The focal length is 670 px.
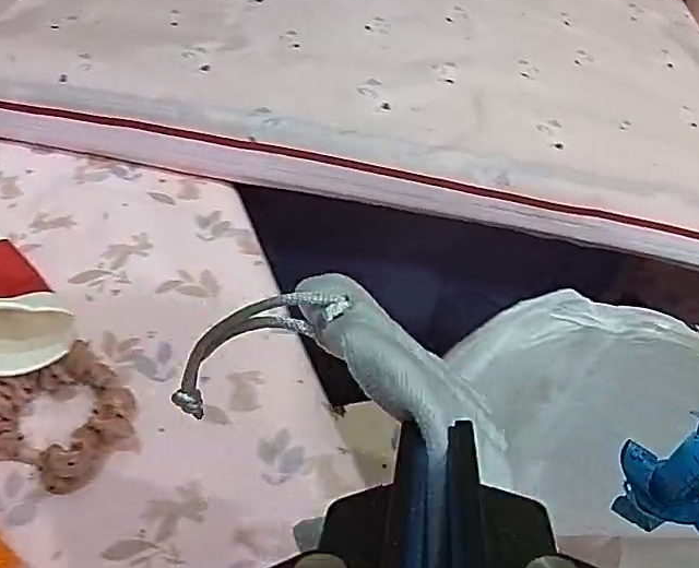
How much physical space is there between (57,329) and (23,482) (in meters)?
0.071

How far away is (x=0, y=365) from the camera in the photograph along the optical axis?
272 millimetres

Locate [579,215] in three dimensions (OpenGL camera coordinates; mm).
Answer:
(144, 43, -403)

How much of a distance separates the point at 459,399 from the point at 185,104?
330mm

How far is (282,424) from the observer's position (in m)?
0.303

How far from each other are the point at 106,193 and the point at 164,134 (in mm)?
51

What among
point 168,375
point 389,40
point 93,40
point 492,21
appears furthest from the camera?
point 492,21

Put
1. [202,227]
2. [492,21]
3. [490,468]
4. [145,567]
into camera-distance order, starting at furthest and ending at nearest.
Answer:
[492,21], [202,227], [145,567], [490,468]

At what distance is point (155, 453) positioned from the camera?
0.937ft

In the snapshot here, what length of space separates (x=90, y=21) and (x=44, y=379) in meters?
0.312

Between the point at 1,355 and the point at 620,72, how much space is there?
527 millimetres

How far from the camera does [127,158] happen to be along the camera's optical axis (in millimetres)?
414

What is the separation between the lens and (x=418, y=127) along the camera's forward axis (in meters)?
0.422

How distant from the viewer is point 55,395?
0.299 meters

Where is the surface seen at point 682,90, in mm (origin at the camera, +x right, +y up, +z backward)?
(302, 179, -545)

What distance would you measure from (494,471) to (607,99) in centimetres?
46.5

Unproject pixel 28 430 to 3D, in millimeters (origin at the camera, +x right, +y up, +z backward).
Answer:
(-151, -68, -283)

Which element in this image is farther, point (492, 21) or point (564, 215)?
point (492, 21)

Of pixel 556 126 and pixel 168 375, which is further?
pixel 556 126

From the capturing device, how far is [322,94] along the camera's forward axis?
432 mm

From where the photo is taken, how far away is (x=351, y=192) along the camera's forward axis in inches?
16.18

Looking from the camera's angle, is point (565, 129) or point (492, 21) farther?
point (492, 21)

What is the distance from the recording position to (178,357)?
1.053 feet
